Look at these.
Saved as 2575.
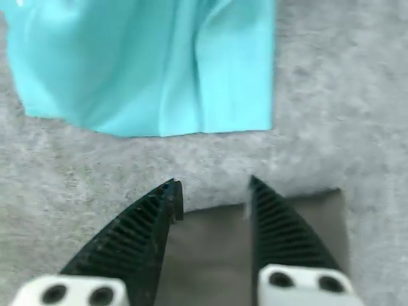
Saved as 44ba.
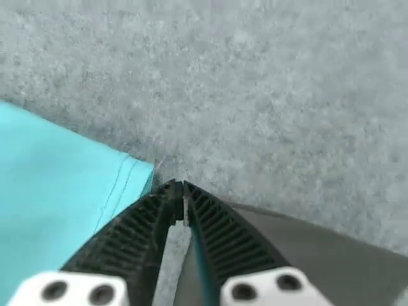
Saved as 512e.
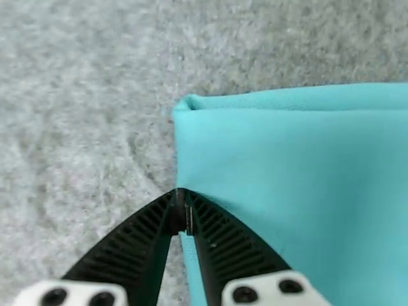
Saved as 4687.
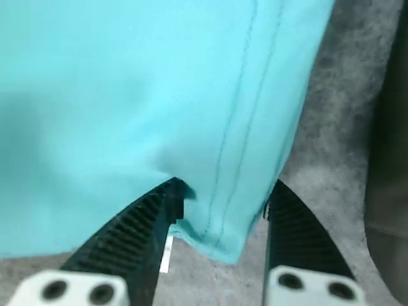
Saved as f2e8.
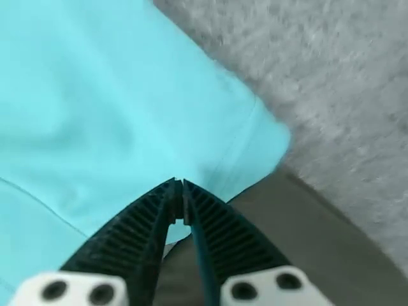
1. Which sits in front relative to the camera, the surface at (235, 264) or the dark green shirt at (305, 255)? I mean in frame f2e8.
the surface at (235, 264)
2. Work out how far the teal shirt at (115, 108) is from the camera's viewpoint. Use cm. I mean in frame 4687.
12.2cm
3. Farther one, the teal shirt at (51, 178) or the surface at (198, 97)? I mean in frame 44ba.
the surface at (198, 97)
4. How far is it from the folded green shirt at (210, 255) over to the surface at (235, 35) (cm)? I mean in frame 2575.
12.9cm
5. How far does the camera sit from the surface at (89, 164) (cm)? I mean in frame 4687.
13.5cm
